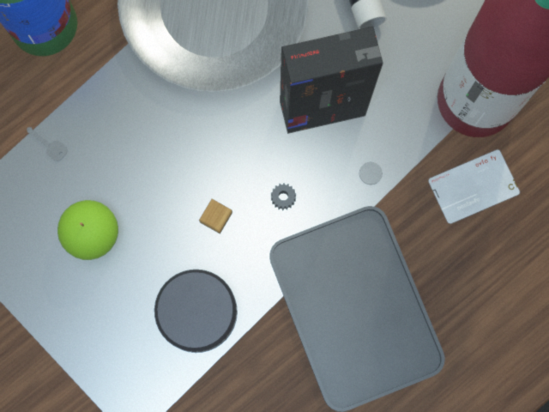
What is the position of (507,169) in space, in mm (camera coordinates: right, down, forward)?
(254, -40, 1086)

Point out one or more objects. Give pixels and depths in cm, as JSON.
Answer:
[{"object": "card", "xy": [473, 186], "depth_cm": 108.2}, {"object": "can", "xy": [196, 311], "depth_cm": 102.1}]

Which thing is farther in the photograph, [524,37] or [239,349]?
[239,349]

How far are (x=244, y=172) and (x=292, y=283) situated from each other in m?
0.132

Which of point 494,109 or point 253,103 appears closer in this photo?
point 494,109

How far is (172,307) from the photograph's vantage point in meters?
1.021

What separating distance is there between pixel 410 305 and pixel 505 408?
14.4 centimetres

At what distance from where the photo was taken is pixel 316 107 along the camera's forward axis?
101.7 centimetres

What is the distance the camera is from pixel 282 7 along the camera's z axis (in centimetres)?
111.0

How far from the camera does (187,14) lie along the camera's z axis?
1115mm

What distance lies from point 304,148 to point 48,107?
0.285 m

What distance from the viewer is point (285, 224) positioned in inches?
42.28

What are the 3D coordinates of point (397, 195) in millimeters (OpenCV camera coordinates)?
(134, -12, 1081)

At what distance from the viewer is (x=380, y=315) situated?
1053mm

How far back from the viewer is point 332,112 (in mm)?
1051

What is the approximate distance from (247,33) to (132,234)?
25.8cm

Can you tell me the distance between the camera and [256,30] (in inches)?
43.75

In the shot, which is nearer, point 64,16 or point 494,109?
point 494,109
